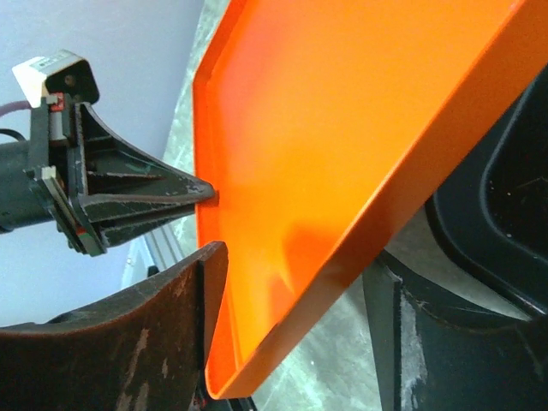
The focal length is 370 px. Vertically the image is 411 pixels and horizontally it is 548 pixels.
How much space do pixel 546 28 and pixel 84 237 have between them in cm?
26.4

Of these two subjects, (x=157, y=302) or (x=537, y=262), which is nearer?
(x=157, y=302)

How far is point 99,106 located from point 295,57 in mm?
359

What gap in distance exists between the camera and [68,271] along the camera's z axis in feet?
1.977

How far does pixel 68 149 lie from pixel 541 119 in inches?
10.56

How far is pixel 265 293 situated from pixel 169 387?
82 mm

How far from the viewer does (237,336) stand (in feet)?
0.617

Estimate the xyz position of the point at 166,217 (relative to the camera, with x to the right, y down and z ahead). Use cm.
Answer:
(-7.3, 0.8, 26.4)

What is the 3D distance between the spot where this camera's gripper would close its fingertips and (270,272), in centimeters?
3.4

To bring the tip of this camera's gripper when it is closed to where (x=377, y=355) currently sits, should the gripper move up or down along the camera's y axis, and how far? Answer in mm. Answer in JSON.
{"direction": "down", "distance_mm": 31}

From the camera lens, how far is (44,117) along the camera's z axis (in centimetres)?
25.8

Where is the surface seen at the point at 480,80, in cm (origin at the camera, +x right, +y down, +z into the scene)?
(4.7, -2.8, 7.9)

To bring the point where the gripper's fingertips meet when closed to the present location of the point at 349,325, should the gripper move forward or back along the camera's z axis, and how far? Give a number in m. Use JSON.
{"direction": "forward", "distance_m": 0.071}

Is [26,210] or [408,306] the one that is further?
[26,210]

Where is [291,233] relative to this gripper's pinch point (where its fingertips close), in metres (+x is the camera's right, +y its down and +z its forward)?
(0.000, -0.005, 0.021)

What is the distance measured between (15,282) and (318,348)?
0.526 meters

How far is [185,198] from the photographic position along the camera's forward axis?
0.259m

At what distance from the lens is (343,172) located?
144 mm

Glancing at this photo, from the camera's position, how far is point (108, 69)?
468mm

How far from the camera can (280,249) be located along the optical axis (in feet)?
0.575

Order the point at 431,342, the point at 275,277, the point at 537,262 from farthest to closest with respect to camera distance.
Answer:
the point at 275,277
the point at 537,262
the point at 431,342

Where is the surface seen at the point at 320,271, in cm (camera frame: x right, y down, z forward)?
(1.5, 2.1, 11.8)

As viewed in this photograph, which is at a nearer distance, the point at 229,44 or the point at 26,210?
the point at 26,210

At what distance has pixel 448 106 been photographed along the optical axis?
8.3 cm

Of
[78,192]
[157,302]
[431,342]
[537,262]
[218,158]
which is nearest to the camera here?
[431,342]

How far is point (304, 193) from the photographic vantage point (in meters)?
0.168

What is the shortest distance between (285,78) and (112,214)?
138 millimetres
